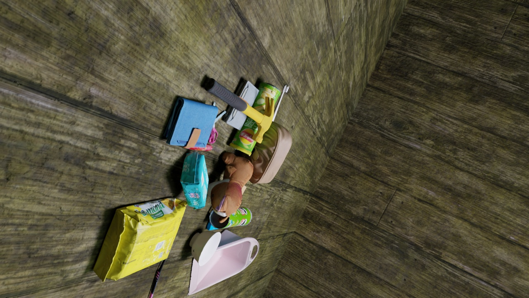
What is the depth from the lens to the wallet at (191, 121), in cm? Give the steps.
Opposite edges: (198, 101), (182, 146)
Real size parallel to the image plane ≈ 10.7 cm
Size in the image = √((198 − 182)² + (146 − 101)²) = 48 px
Focal length ≈ 380 px
Depth = focal length × real size / size in the image = 380 × 10.7 / 48 = 84.7 cm
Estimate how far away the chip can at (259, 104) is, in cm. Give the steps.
Opposite edges: (272, 85), (239, 151)
Real size parallel to the image plane ≈ 22.1 cm
Size in the image = √((272 − 239)² + (151 − 85)²) = 74 px
Depth = focal length × real size / size in the image = 380 × 22.1 / 74 = 113.5 cm
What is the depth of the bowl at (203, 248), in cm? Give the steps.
Opposite edges: (204, 231), (204, 265)
Real size parallel to the image plane ≈ 10.8 cm
Size in the image = 265 − 231 = 34 px
Depth = focal length × real size / size in the image = 380 × 10.8 / 34 = 120.7 cm
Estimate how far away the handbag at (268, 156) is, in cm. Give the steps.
Opposite edges: (283, 126), (253, 183)
Real size parallel to the image plane ≈ 20.4 cm
Size in the image = √((283 − 253)² + (183 − 126)²) = 64 px
Depth = focal length × real size / size in the image = 380 × 20.4 / 64 = 121.1 cm
